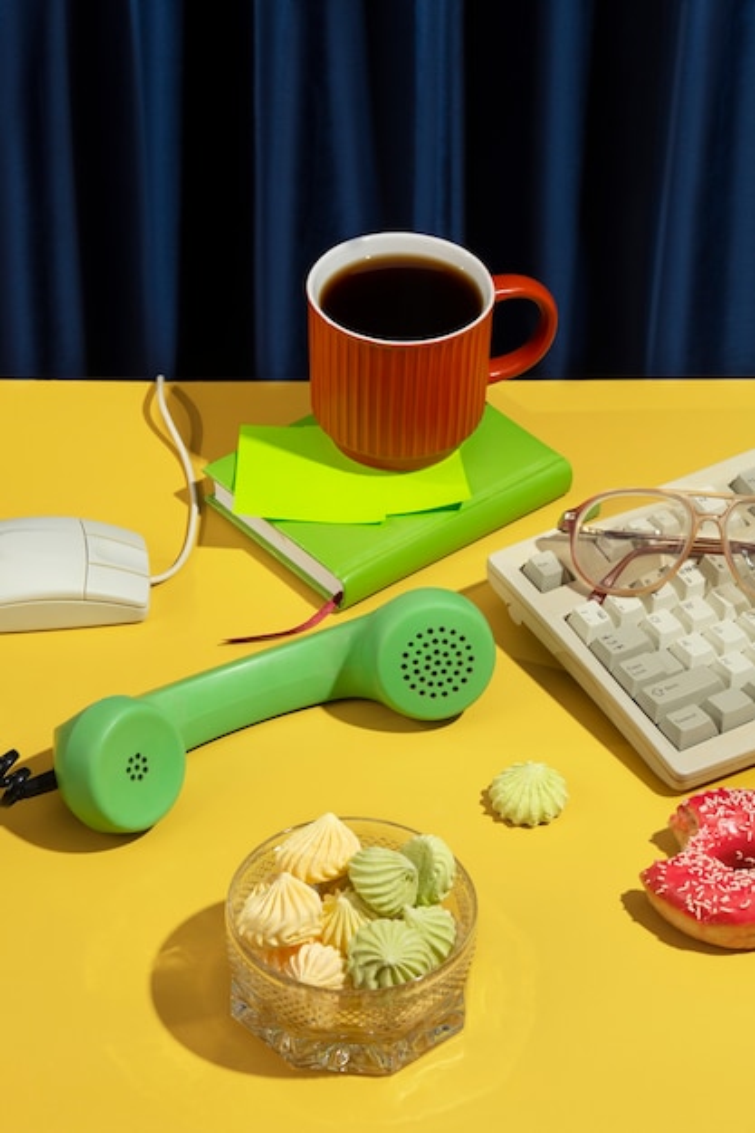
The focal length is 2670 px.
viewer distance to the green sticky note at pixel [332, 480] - 1.3 m
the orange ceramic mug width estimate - 0.1 m
